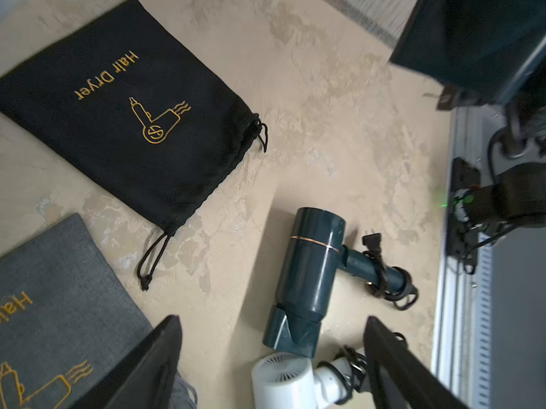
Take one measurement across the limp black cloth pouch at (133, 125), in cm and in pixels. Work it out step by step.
Physical size ≈ 25.7 cm
Edges: (59, 40), (201, 203)
Size in pixels = √((201 - 59)² + (203 - 40)²) = 216 px
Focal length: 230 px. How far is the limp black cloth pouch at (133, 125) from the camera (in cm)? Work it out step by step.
Depth = focal length × physical size / size in pixels = 230 × 25.7 / 216 = 27.4 cm
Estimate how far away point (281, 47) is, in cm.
39.8
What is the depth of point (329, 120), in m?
0.40
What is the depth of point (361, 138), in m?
0.41
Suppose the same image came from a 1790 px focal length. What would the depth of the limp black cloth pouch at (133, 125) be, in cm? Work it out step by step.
Depth = focal length × physical size / size in pixels = 1790 × 25.7 / 216 = 213.0 cm
